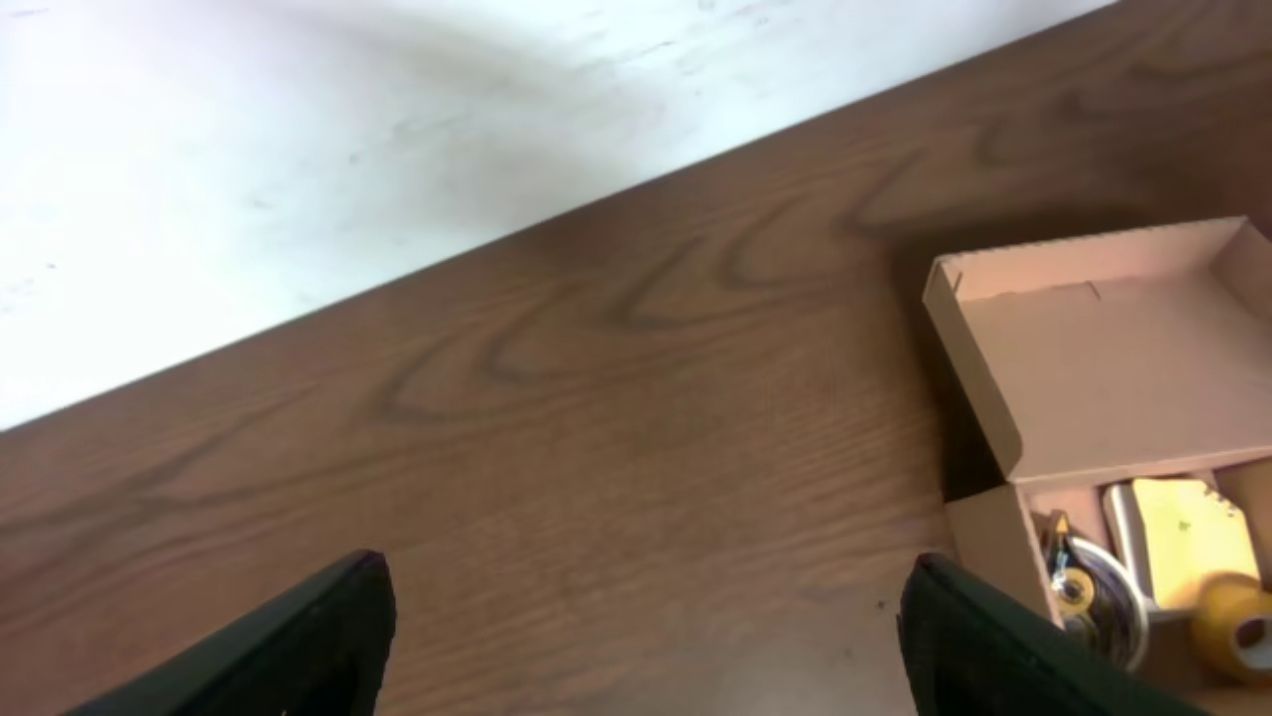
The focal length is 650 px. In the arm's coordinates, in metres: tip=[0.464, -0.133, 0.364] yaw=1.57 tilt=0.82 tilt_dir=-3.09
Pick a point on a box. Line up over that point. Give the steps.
Box: pixel (1106, 329)
Going straight down, the gripper lands at: (666, 599)
Error right in the image ≈ 0.284 m
Error up in the image ≈ 0.163 m
Image right, in the arm's axes = (cos(yaw), sin(yaw)) = (cos(1.57), sin(1.57)) = (0.001, 1.000)
Image up, in the arm's axes = (-sin(yaw), cos(yaw)) = (-1.000, 0.001)
Move = error right * image right + error up * image up = 0.284 * (0.001, 1.000) + 0.163 * (-1.000, 0.001) = (-0.163, 0.284) m
Goal = tip + move = (0.464, -0.133) + (-0.163, 0.284) = (0.301, 0.151) m
Length of the move = sqrt((-0.163)^2 + 0.284^2) = 0.327 m
Lined up already (within 0.02 m)? 0.327 >= 0.02, so no
